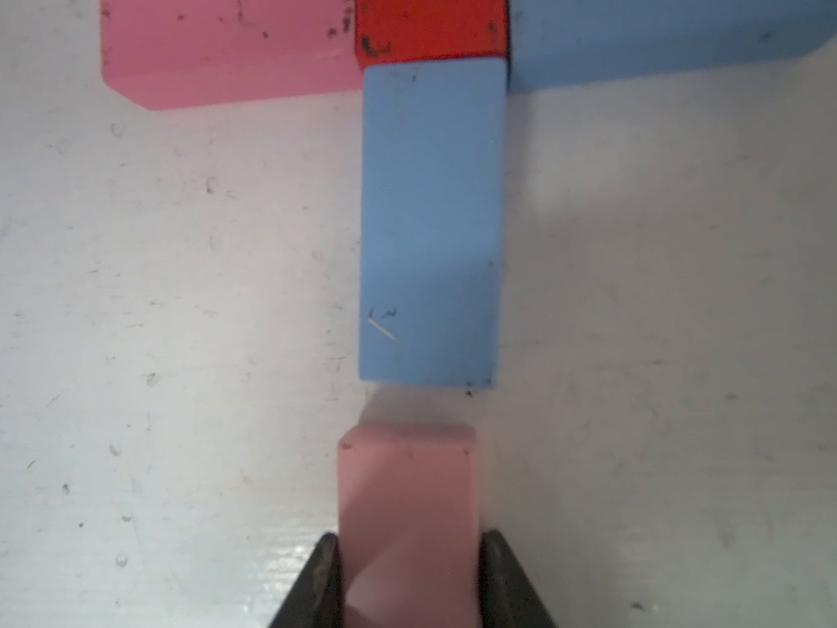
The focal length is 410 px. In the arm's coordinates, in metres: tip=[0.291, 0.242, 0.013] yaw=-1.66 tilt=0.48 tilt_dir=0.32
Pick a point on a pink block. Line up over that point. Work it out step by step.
Pink block: at (408, 498)
Where the gripper would land: (413, 555)
Error right in the picture ≈ 0.001 m
Error up in the picture ≈ 0.017 m
Picture right, in the arm's axes = (cos(yaw), sin(yaw)) = (cos(-1.66), sin(-1.66)) = (-0.089, -0.996)
Picture up, in the arm's axes = (-sin(yaw), cos(yaw)) = (0.996, -0.089)
Move = error right × picture right + error up × picture up = 0.001 × (-0.089, -0.996) + 0.017 × (0.996, -0.089) = (0.017, -0.003) m
New position = tip + move = (0.291, 0.242) + (0.017, -0.003) = (0.308, 0.239) m
Distance to move = √(0.017² + (-0.003)²) = 0.017 m
Already lined up (within 0.02 m)? 0.017 < 0.02, so yes
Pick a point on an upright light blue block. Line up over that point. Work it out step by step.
Upright light blue block: at (431, 222)
Where the gripper would land: (413, 555)
Error right in the picture ≈ 0.005 m
Error up in the picture ≈ 0.069 m
Picture right, in the arm's axes = (cos(yaw), sin(yaw)) = (cos(-1.66), sin(-1.66)) = (-0.089, -0.996)
Picture up, in the arm's axes = (-sin(yaw), cos(yaw)) = (0.996, -0.089)
Move = error right × picture right + error up × picture up = 0.005 × (-0.089, -0.996) + 0.069 × (0.996, -0.089) = (0.068, -0.011) m
New position = tip + move = (0.291, 0.242) + (0.068, -0.011) = (0.359, 0.231) m
Distance to move = √(0.068² + (-0.011)²) = 0.069 m
Already lined up (within 0.02 m)? 0.069 ≥ 0.02, so no
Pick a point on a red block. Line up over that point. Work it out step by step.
Red block: at (431, 8)
Where the gripper would land: (413, 555)
Error right in the picture ≈ 0.005 m
Error up in the picture ≈ 0.108 m
Picture right, in the arm's axes = (cos(yaw), sin(yaw)) = (cos(-1.66), sin(-1.66)) = (-0.089, -0.996)
Picture up, in the arm's axes = (-sin(yaw), cos(yaw)) = (0.996, -0.089)
Move = error right × picture right + error up × picture up = 0.005 × (-0.089, -0.996) + 0.108 × (0.996, -0.089) = (0.107, -0.015) m
New position = tip + move = (0.291, 0.242) + (0.107, -0.015) = (0.398, 0.227) m
Distance to move = √(0.107² + (-0.015)²) = 0.108 m
Already lined up (within 0.02 m)? 0.108 ≥ 0.02, so no
